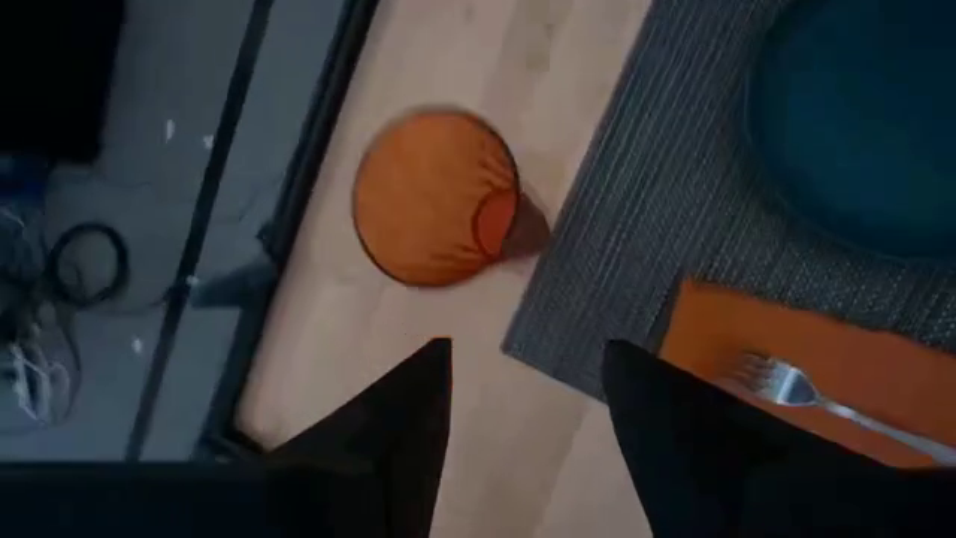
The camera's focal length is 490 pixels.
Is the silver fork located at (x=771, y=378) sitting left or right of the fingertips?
Confirmed: right.
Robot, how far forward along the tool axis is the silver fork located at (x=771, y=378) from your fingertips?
It's 16.6 cm.
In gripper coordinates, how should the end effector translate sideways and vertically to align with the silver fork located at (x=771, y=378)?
You'd move 17.2 cm right and 11.0 cm down.
